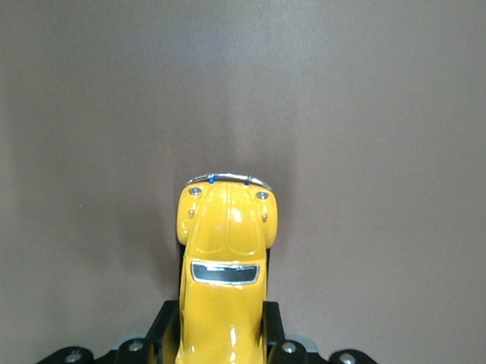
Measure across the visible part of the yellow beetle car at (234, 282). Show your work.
Physical size ~ 3.9 cm
Edges: (180, 282), (267, 282)
Size in the image = 267 - 180 = 87 px
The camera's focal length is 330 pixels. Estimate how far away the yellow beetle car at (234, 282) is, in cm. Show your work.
Depth = focal length * physical size / size in the image = 330 * 3.9 / 87 = 14.8 cm
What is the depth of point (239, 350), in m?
0.146
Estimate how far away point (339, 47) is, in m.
0.163
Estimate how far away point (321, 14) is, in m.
0.161
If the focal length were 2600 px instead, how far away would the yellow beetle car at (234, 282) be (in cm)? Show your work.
Depth = focal length * physical size / size in the image = 2600 * 3.9 / 87 = 116.6 cm
